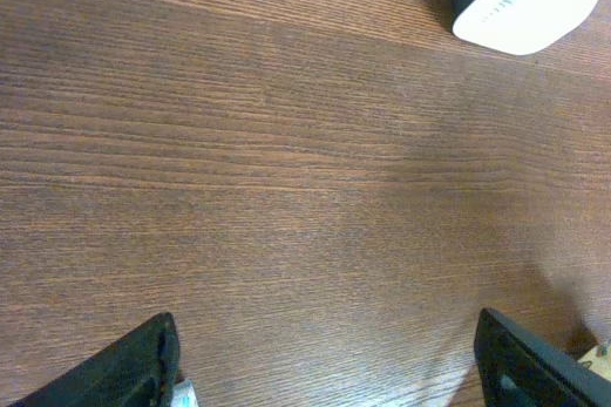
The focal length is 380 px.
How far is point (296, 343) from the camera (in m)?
0.225
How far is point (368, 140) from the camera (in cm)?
25.5
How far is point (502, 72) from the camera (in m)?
0.308
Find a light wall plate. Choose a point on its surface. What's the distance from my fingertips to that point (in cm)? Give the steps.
Where the fingertips would meet: pixel (325, 331), depth ≈ 9.5 cm
Light wall plate: pixel (514, 18), depth ≈ 26.7 cm
Forward = object depth - fingertip depth = 26.7 - 9.5 = 17.2 cm
Right of the fingertips ≈ 13.2 cm
Down from the fingertips ≈ -16.0 cm
Distance = √(forward² + right² + down²) = √(17.2² + 13.2² + (-16.0)²) = 26.9 cm
